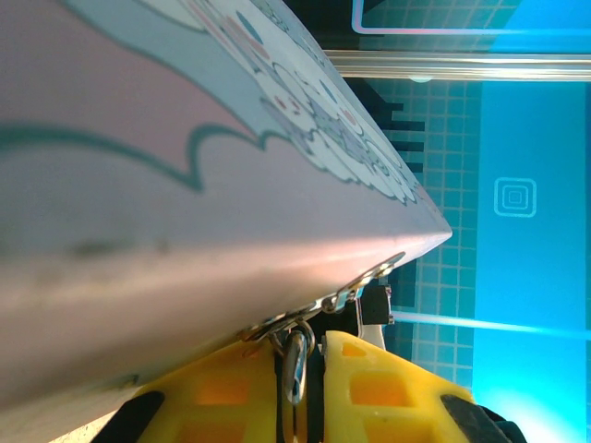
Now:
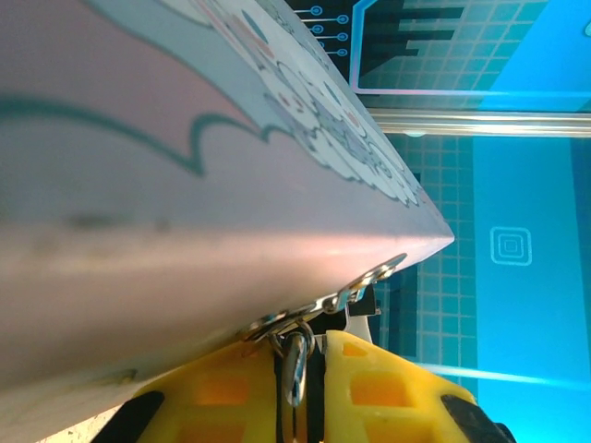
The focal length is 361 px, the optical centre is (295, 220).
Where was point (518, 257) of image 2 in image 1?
[522, 208]
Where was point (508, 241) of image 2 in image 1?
[512, 192]
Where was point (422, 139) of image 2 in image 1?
[428, 85]
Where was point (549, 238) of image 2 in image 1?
[555, 189]
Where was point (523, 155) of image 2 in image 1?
[534, 102]
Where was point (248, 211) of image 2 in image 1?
moved
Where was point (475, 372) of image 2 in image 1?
[471, 322]
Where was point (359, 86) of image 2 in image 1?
[363, 25]
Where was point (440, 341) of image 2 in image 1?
[439, 292]
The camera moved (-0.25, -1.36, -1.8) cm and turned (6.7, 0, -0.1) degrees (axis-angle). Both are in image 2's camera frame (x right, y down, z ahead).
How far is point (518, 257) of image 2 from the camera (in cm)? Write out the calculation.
In image 1: (522, 208)
Lens distortion: small
With the camera's turn undone = (522, 208) rotated by (-6.7, 0, 0.1) degrees = (523, 251)
Shift in y = 251 - 257 = -6 px, too small to triangulate
Depth ≈ 69.7 cm
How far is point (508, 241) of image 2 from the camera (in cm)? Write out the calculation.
In image 1: (512, 192)
Lens distortion: small
With the camera's turn undone = (512, 192) rotated by (-6.7, 0, 0.1) degrees = (512, 235)
Shift in y = 235 - 241 = -6 px, too small to triangulate
Depth ≈ 70.6 cm
